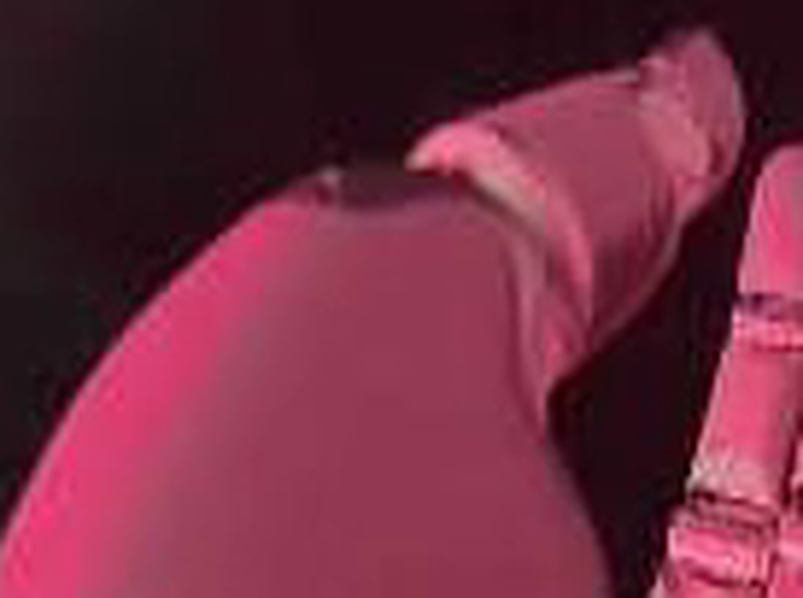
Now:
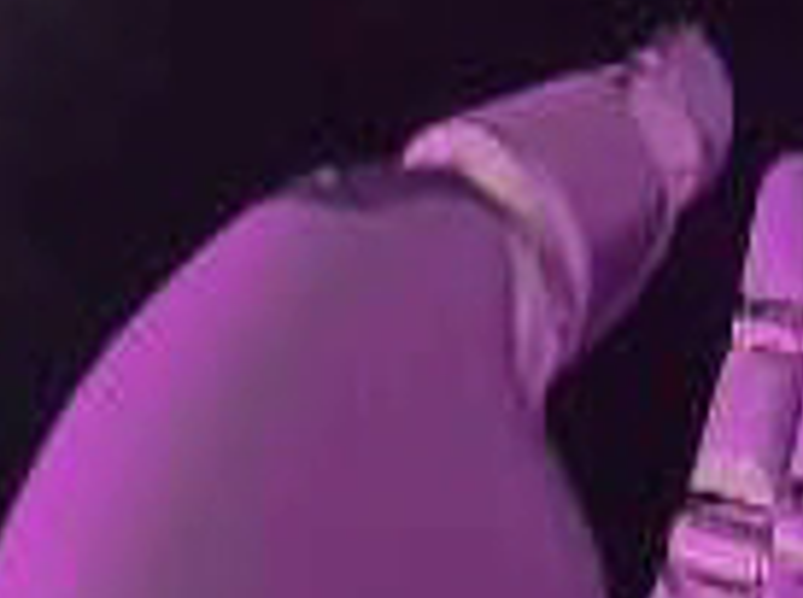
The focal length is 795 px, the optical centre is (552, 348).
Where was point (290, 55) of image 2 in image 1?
[280, 8]
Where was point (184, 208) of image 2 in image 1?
[180, 172]
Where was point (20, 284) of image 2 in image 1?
[19, 265]
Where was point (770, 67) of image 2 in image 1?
out of view
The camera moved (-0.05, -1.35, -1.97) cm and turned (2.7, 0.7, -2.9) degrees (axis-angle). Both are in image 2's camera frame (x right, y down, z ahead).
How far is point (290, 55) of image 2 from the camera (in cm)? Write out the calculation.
In image 1: (280, 8)
Lens distortion: too large to triangulate
Depth by eye: about 92.0 cm
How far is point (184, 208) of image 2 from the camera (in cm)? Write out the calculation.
In image 1: (180, 172)
Lens distortion: too large to triangulate
Depth by eye: about 91.8 cm
